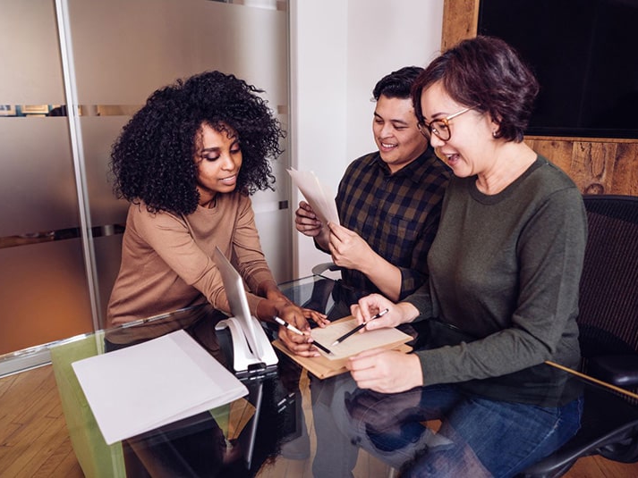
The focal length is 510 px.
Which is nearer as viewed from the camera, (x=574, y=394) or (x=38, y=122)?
(x=574, y=394)

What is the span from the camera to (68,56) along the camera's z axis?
224 centimetres

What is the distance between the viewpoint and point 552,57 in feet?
6.45

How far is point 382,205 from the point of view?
5.90ft

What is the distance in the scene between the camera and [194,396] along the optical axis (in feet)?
3.24

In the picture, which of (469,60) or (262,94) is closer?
(469,60)

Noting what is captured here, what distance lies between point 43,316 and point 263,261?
52.5 inches

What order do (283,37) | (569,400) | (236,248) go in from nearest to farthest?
(569,400)
(236,248)
(283,37)

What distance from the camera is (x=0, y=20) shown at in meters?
2.06

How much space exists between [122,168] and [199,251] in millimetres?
420

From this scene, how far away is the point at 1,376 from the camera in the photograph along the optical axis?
2.41 m

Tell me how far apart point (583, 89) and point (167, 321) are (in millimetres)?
1671

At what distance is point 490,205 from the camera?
1.20 metres

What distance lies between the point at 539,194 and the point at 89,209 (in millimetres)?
2075

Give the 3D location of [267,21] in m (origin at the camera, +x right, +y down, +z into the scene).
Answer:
(-0.29, -1.19, 2.78)

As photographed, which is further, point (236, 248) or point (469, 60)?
point (236, 248)

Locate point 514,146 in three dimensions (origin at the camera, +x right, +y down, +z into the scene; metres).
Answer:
(0.45, -0.21, 1.17)

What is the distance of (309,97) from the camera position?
116 inches

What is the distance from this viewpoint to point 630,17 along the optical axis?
174 centimetres

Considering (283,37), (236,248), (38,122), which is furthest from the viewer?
(283,37)

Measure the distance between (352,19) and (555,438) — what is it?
8.49 feet

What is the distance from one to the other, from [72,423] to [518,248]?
114cm

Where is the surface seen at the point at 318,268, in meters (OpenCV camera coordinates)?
(0.00, 0.11, 1.85)
